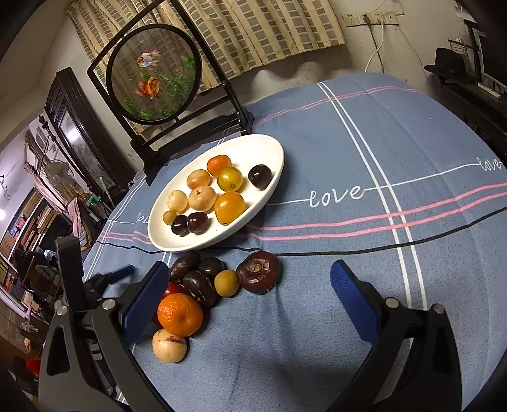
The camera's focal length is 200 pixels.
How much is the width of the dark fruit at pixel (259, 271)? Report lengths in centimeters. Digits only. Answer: 4.3
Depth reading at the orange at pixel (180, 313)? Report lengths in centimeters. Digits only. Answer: 15.3
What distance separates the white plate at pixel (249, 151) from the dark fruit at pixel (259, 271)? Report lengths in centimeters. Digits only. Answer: 23.9
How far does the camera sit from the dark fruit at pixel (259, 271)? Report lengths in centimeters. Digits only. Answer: 17.0
